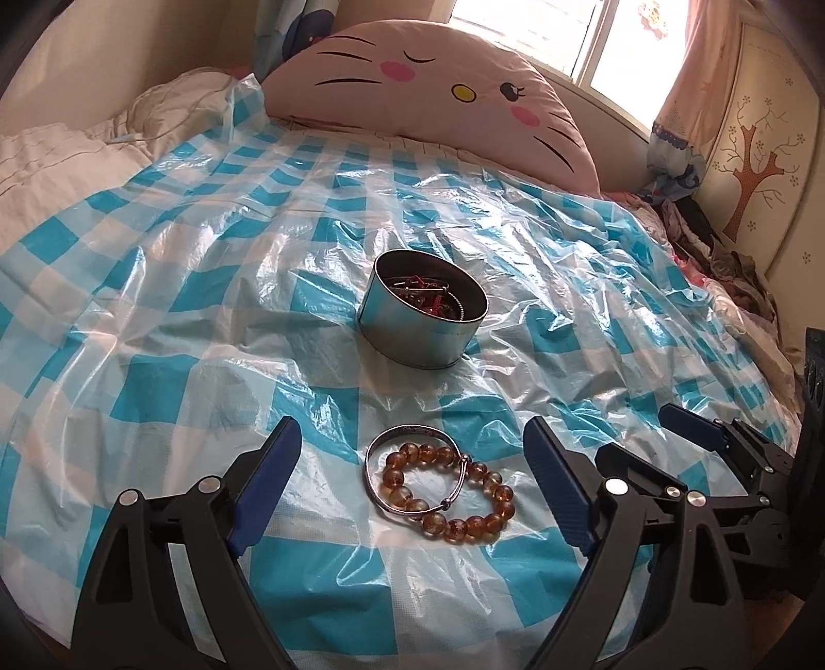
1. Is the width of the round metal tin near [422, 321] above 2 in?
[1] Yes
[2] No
[1] Yes
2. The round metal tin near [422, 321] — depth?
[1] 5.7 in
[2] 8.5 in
[2] 8.5 in
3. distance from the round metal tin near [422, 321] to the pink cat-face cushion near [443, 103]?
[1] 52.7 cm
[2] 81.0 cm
[2] 81.0 cm
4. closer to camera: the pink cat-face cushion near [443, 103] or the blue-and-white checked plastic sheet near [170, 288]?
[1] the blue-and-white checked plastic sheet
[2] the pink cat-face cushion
[1] the blue-and-white checked plastic sheet
